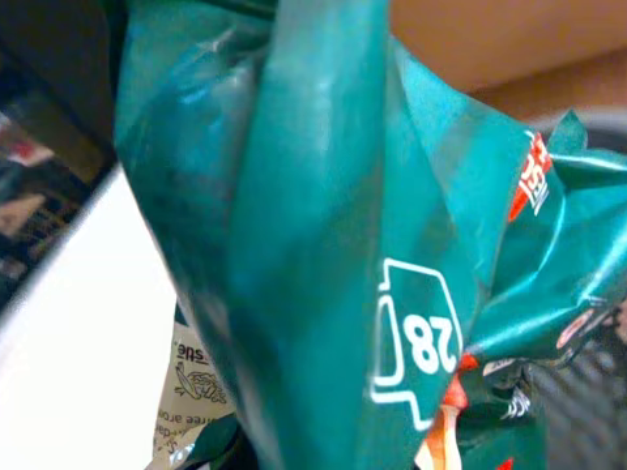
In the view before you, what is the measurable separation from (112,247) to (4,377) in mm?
116

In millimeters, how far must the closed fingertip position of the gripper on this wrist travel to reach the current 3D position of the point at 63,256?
297

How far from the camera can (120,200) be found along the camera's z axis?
1.203 feet

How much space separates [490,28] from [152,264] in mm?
757

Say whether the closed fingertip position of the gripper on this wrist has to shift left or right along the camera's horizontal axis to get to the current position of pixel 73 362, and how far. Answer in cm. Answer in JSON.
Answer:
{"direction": "left", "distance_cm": 17.3}

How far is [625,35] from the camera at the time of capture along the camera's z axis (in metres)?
0.735

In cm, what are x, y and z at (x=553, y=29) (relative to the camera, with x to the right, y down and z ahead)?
(43.7, -37.5, 75.9)

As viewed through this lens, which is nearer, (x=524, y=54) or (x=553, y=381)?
(x=553, y=381)

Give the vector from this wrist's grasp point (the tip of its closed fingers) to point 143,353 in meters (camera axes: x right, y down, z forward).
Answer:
(-0.139, 0.062, 0.251)

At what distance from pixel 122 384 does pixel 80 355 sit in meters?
0.040

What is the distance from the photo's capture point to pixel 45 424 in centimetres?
28.5

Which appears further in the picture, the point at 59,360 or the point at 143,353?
the point at 143,353

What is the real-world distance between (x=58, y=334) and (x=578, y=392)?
469 millimetres

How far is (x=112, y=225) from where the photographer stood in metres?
0.356

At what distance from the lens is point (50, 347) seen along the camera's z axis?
29.7 cm

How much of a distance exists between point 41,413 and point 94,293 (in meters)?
0.088

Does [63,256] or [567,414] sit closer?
[63,256]

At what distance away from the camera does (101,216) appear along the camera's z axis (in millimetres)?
351

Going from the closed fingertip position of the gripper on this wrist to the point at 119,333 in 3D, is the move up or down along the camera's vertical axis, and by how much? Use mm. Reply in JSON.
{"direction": "down", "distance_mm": 44}

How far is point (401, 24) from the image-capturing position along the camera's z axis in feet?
2.727

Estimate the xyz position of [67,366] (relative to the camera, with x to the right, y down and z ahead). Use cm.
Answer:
(-17.5, 9.4, 30.3)

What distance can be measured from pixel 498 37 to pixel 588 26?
0.491 feet

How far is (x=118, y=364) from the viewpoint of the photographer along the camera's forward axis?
0.330 metres

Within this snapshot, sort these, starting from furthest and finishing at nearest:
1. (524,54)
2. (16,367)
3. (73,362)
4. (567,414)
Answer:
1. (524,54)
2. (567,414)
3. (73,362)
4. (16,367)

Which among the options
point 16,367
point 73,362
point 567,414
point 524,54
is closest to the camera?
point 16,367

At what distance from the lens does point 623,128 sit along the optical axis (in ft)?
0.930

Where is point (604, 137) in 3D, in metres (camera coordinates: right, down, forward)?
(0.207, -0.069, 0.295)
